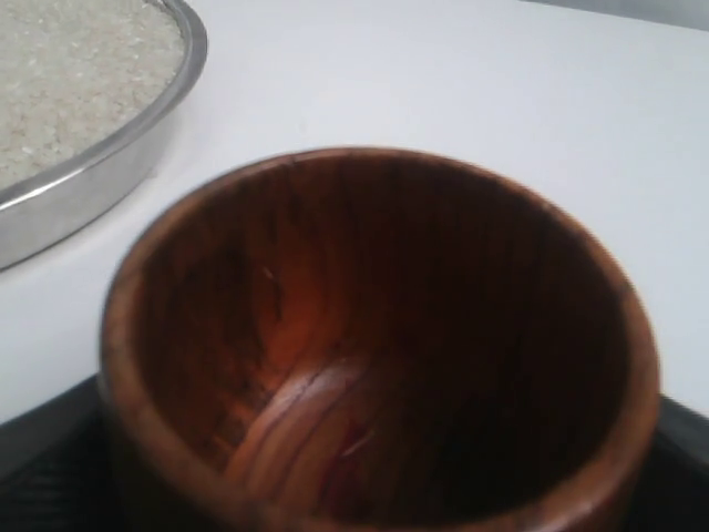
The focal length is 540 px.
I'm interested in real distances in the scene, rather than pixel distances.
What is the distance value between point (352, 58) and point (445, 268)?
0.734 ft

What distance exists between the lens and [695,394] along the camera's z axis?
0.158 metres

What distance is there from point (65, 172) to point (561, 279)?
0.141m

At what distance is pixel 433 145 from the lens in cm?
24.5

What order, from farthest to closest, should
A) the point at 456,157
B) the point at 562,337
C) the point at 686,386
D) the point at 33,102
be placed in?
the point at 456,157, the point at 33,102, the point at 686,386, the point at 562,337

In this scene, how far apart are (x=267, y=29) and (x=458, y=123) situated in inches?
5.55

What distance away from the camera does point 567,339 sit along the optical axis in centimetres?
9.2

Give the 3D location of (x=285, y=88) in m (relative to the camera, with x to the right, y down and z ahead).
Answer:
(-0.035, -0.079, 0.277)

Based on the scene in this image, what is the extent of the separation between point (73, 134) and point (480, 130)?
0.559 feet

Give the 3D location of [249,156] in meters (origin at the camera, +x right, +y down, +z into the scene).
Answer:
(-0.044, -0.037, 0.232)

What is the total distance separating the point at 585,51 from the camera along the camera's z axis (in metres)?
0.326

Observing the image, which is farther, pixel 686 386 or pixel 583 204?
pixel 583 204

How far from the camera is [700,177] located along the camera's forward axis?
238mm

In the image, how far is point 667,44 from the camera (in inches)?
13.39

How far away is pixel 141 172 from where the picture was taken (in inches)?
7.92

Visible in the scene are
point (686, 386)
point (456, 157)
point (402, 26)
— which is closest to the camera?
point (686, 386)

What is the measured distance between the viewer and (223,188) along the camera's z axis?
9.4cm

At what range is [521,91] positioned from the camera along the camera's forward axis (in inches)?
11.27

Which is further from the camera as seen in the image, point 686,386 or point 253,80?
point 253,80

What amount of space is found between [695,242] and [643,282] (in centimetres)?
3.6

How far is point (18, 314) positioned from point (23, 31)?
0.439 feet

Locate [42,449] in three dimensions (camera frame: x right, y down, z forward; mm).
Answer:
(-40, 27, 71)

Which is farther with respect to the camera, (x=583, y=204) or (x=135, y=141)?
(x=583, y=204)
